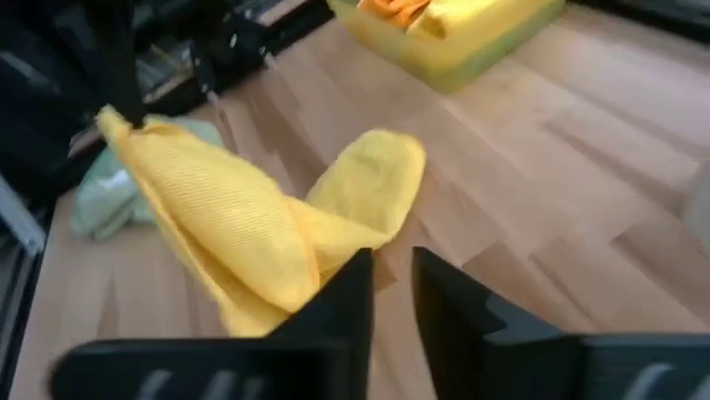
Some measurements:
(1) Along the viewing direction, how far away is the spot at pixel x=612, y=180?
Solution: Somewhere near 262 mm.
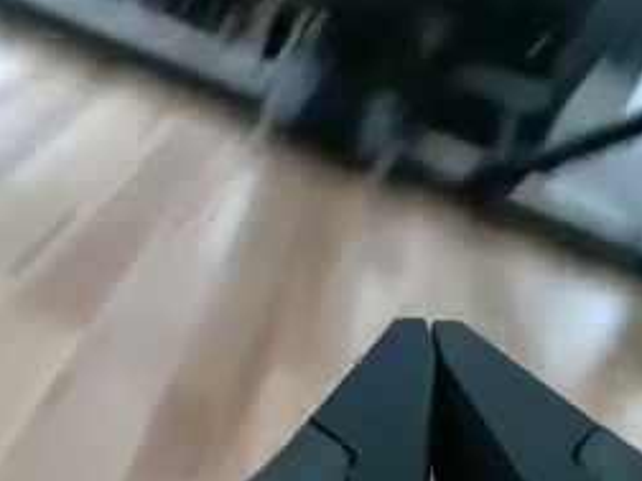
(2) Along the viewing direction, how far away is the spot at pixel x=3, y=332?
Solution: Somewhere near 379 mm.
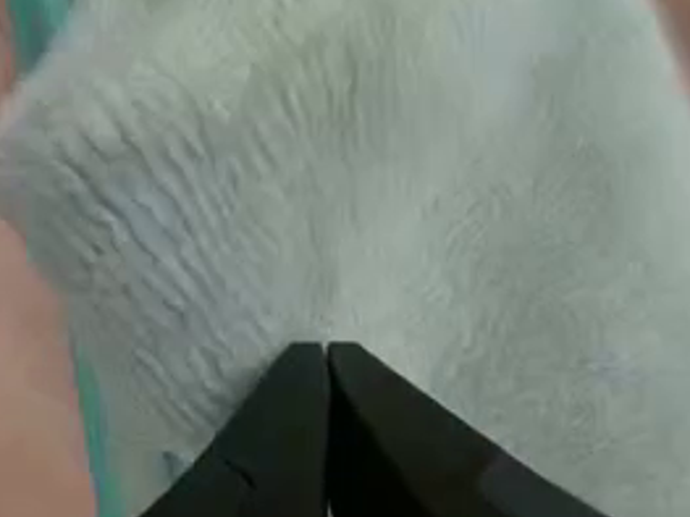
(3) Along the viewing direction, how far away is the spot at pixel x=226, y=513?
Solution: Somewhere near 63 mm.
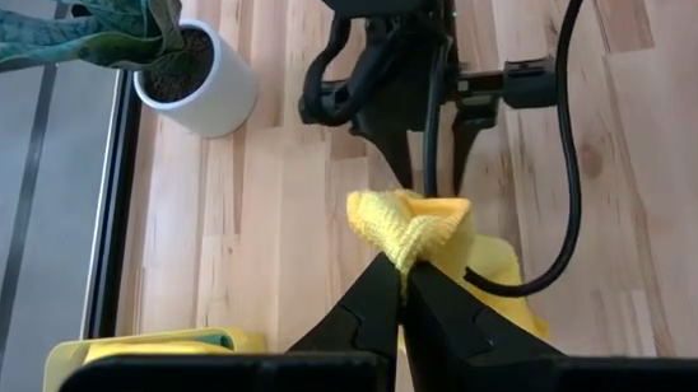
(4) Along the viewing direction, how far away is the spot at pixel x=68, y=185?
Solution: Somewhere near 1673 mm.
